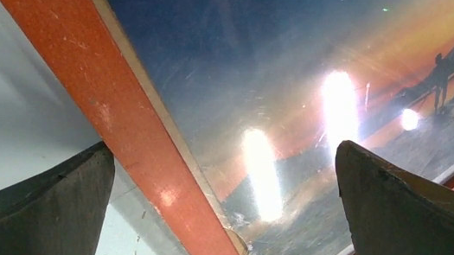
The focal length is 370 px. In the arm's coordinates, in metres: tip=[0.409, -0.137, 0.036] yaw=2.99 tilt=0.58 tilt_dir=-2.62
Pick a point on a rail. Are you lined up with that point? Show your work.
Rail: pixel (76, 59)
Where the gripper would land: (206, 126)
Error right in the image ≈ -0.047 m
Error up in the image ≈ 0.042 m
Image right, in the arm's axes = (cos(yaw), sin(yaw)) = (cos(2.99), sin(2.99)) = (-0.989, 0.151)
Image up, in the arm's axes = (-sin(yaw), cos(yaw)) = (-0.151, -0.989)
Move = error right × image right + error up × image up = -0.047 × (-0.989, 0.151) + 0.042 × (-0.151, -0.989) = (0.040, -0.049) m
Goal = tip + move = (0.409, -0.137) + (0.040, -0.049) = (0.449, -0.186) m
Distance to move = √(0.040² + (-0.049)²) = 0.063 m
Lined up (within 0.02 m)? 0.063 ≥ 0.02, so no
